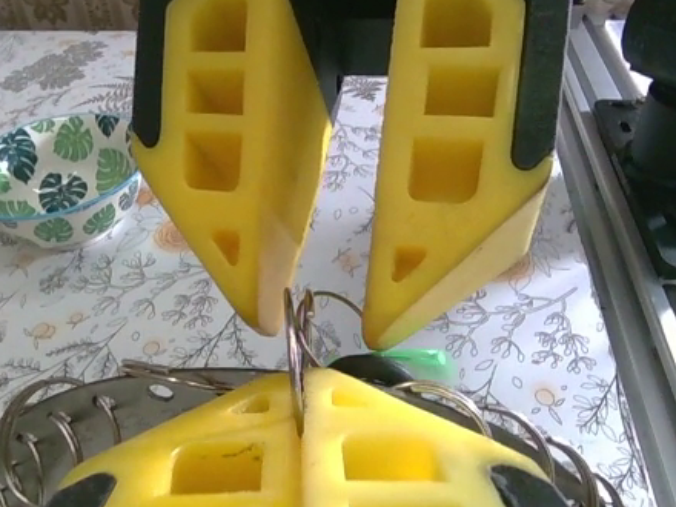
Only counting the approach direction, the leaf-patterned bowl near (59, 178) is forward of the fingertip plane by 322 mm.
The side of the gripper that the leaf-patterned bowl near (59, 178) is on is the left.
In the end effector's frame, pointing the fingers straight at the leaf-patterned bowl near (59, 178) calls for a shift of 172 mm to the left and 115 mm down.
